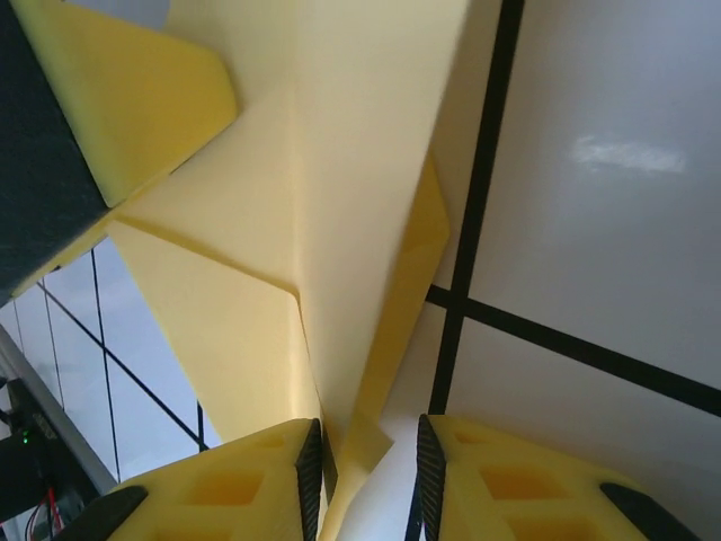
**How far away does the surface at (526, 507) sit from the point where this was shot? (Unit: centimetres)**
5.7 centimetres.

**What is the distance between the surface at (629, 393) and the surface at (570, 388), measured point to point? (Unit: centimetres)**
0.9 centimetres.

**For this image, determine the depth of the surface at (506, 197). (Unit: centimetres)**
7.7 centimetres.

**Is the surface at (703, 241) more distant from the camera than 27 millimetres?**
Yes.

